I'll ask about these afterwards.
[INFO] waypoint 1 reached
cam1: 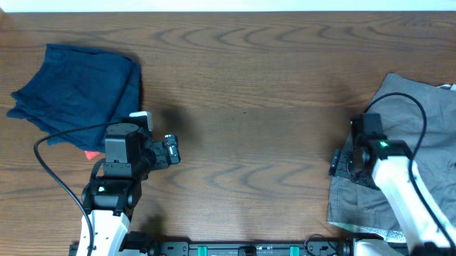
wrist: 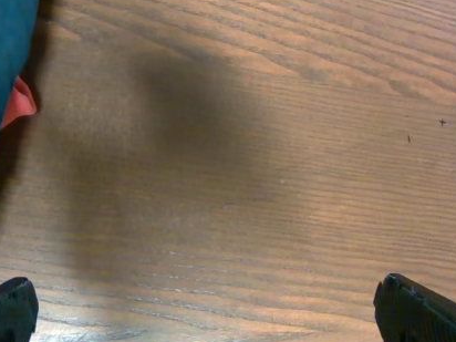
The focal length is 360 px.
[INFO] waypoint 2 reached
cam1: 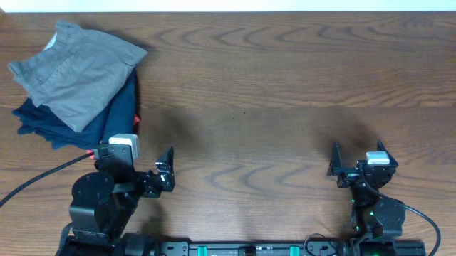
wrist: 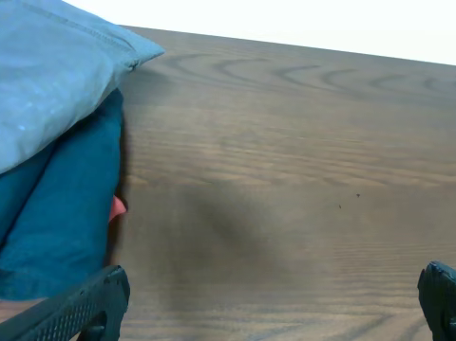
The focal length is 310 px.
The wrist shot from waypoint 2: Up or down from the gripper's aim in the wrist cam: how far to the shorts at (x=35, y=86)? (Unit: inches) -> up: 0.8 in
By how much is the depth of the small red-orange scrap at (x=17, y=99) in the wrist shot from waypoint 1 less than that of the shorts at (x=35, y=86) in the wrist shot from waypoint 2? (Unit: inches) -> 2.8 in
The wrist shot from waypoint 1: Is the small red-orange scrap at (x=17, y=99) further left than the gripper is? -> yes
